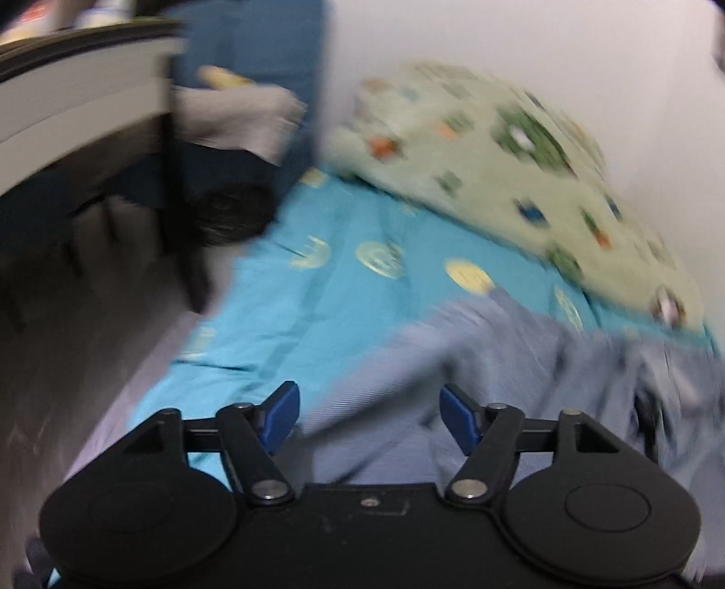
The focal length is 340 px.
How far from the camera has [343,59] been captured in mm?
905

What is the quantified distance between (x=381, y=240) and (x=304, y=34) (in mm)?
870

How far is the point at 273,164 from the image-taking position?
2.341 ft

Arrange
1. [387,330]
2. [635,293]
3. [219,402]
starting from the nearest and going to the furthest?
1. [219,402]
2. [387,330]
3. [635,293]

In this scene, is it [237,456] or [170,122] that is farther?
[170,122]

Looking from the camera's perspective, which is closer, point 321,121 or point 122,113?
point 122,113

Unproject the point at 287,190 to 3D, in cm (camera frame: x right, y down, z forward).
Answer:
(-22.9, -32.8, 87.0)

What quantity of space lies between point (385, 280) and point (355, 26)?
983 mm

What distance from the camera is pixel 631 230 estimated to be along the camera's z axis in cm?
58.3

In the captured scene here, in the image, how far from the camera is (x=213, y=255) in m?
0.770

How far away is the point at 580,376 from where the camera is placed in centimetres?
29.8

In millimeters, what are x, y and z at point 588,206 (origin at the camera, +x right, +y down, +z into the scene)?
(432, -206, 545)

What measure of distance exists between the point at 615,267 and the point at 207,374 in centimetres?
65.3

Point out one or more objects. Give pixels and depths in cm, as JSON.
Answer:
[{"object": "turquoise sheet", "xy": [316, 281], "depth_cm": 39.4}]

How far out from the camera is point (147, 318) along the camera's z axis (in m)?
0.788

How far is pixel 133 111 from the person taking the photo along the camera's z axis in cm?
38.7

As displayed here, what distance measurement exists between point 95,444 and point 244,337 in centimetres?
57.3

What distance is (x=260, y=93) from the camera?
687 millimetres
